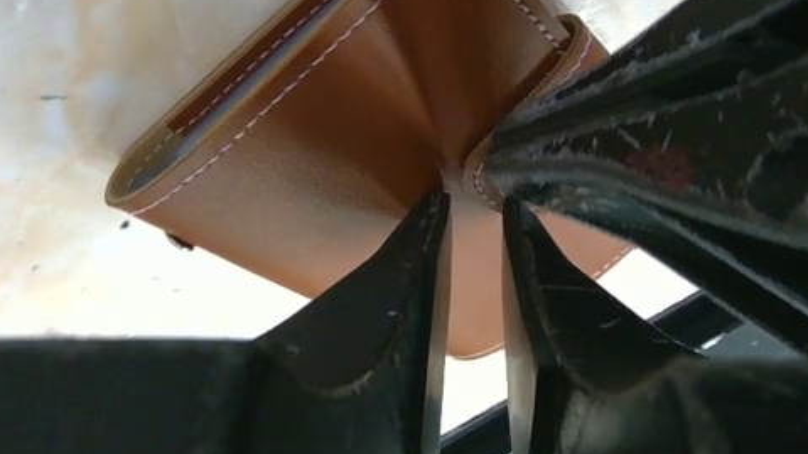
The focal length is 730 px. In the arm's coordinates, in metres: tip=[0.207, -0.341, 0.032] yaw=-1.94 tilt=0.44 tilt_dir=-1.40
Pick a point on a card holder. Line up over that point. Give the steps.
Card holder: at (341, 117)
Going straight down, the gripper lands at: (461, 204)
Gap right in the picture ≈ -0.023 m
Gap up in the picture ≈ 0.029 m
Picture right, in the arm's axes = (cos(yaw), sin(yaw)) = (cos(-1.94), sin(-1.94)) = (-0.361, -0.933)
Picture up, in the arm's axes = (-sin(yaw), cos(yaw)) = (0.933, -0.361)
Move = gap right × picture right + gap up × picture up = -0.023 × (-0.361, -0.933) + 0.029 × (0.933, -0.361) = (0.035, 0.011) m
New position = tip + move = (0.207, -0.341) + (0.035, 0.011) = (0.242, -0.330) m
Length of the move = √(0.035² + 0.011²) = 0.037 m
Lined up before moving (within 0.02 m)? 0.037 ≥ 0.02, so no
